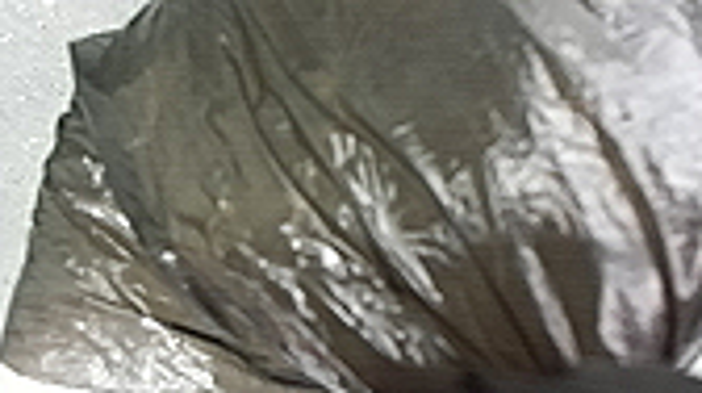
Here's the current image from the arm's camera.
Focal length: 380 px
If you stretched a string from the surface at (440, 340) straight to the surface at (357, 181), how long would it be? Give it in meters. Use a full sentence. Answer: Taking depth into account, the surface at (440, 340) and the surface at (357, 181) are 0.060 meters apart.
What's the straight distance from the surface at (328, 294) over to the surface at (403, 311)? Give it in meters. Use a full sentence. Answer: The real-world distance between the surface at (328, 294) and the surface at (403, 311) is approximately 0.026 meters.
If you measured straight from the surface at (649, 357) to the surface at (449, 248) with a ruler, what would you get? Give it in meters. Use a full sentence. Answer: Taking depth into account, the surface at (649, 357) and the surface at (449, 248) are 0.072 meters apart.
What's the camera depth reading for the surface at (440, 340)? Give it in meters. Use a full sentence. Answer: The z-distance from the camera to the surface at (440, 340) is 0.126 meters.
